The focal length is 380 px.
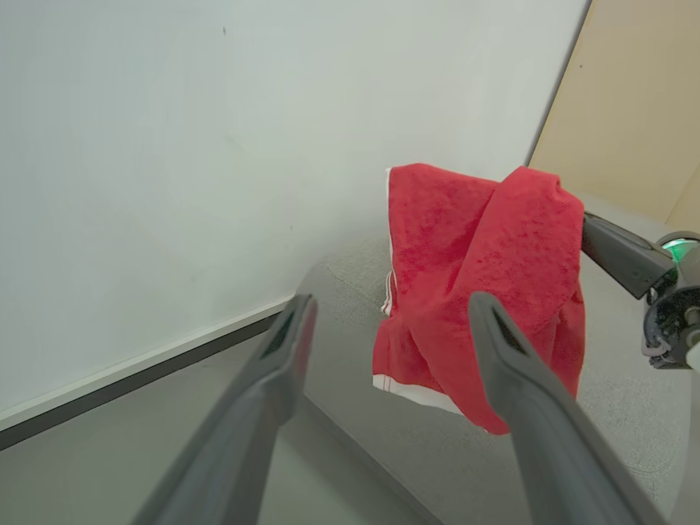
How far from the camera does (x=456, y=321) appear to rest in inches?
8.93

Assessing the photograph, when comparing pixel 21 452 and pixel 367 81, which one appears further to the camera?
pixel 367 81

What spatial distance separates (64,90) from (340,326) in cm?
43.7

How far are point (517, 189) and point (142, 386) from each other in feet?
2.454

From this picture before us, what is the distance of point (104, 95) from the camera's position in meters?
0.491

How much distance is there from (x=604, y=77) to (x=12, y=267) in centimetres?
169.1

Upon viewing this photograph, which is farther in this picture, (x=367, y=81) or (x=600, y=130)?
(x=600, y=130)

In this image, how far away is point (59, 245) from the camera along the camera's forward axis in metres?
0.529

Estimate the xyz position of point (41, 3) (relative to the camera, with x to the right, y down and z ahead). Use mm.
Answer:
(-322, -272, 411)

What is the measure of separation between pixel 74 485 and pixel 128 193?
434 mm

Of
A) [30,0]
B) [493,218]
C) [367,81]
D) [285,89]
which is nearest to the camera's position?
[493,218]

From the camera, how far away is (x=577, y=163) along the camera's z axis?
1428 mm

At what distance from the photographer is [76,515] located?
52.6 centimetres

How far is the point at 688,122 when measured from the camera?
1.156 m

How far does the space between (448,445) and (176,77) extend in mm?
598

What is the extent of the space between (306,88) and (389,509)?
2.381 ft

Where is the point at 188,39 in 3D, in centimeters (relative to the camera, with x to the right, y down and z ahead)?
(-21.4, -29.8, 52.6)

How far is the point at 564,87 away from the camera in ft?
4.543

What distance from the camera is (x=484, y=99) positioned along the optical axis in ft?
3.736

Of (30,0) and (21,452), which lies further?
(21,452)

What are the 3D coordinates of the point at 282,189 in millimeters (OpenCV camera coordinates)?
(-129, -141, 755)

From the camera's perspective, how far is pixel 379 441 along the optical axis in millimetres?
527

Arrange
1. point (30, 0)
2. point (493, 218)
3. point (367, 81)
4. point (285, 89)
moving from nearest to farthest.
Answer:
point (493, 218), point (30, 0), point (285, 89), point (367, 81)
